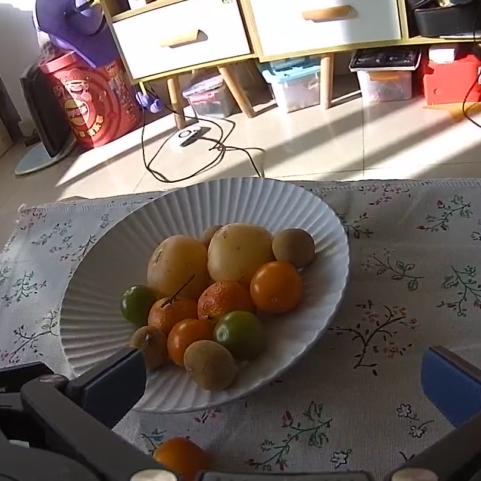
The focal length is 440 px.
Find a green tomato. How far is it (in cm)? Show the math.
Position in the image: (239, 331)
Endpoints: (222, 316), (261, 351)
Size in pixels = √((261 − 222)² + (351 − 316)²) = 52 px
True size ≈ 2.8 cm
Depth = focal length × true size / size in pixels = 440 × 2.8 / 52 = 23.7 cm
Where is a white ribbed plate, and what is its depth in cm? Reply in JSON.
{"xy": [93, 328], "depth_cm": 27.7}
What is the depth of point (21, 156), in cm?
148.3
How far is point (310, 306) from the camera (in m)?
0.255
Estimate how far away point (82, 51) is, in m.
1.086
